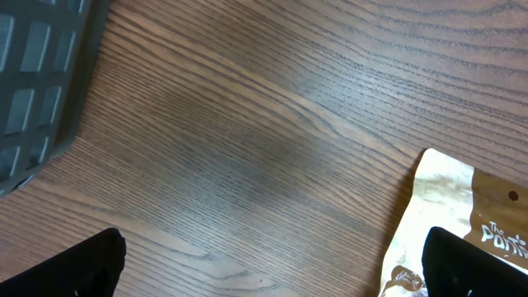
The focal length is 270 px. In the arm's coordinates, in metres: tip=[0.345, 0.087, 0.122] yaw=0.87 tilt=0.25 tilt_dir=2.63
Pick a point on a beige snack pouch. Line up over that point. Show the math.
Beige snack pouch: pixel (468, 202)
Going straight down, the gripper lands at: (272, 157)
Error right in the image ≈ 0.165 m
Error up in the image ≈ -0.035 m
Image right, in the arm's axes = (cos(yaw), sin(yaw)) = (cos(0.87), sin(0.87)) = (0.645, 0.764)
Image up, in the arm's axes = (-sin(yaw), cos(yaw)) = (-0.764, 0.645)
Move = error right * image right + error up * image up = 0.165 * (0.645, 0.764) + (-0.035) * (-0.764, 0.645) = (0.133, 0.103) m
New position = tip + move = (0.345, 0.087) + (0.133, 0.103) = (0.478, 0.190) m
Distance to move = sqrt(0.133^2 + 0.103^2) = 0.168 m
Lined up before the move (within 0.02 m)? 0.168 >= 0.02, so no
